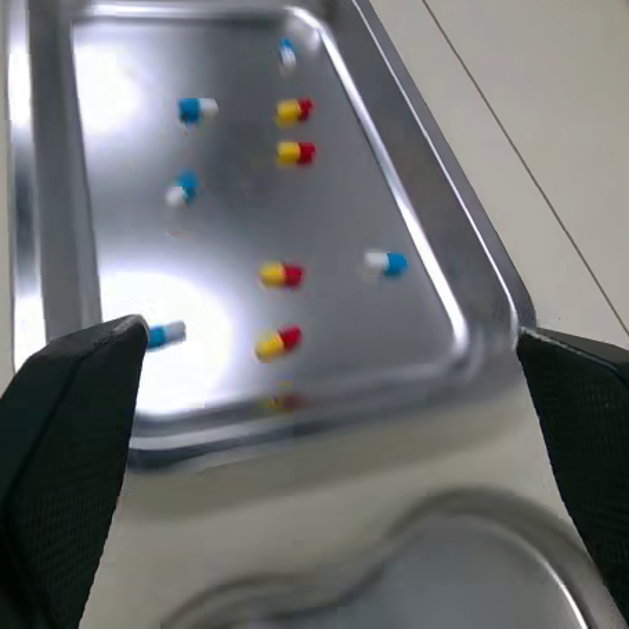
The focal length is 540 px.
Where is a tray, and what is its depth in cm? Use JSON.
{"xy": [109, 42], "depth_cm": 30.1}
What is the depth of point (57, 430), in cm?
6.5
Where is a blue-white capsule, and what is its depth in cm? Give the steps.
Location: (383, 263)
Edges: (363, 260), (407, 266)
Span in the image = √((407 − 363)² + (266 − 260)²) = 44 px
Physical span ≈ 2.1 cm
Distance = focal length × physical span / span in the image = 540 × 2.1 / 44 = 25.8 cm
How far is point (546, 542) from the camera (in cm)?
19.5
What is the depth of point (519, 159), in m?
0.319
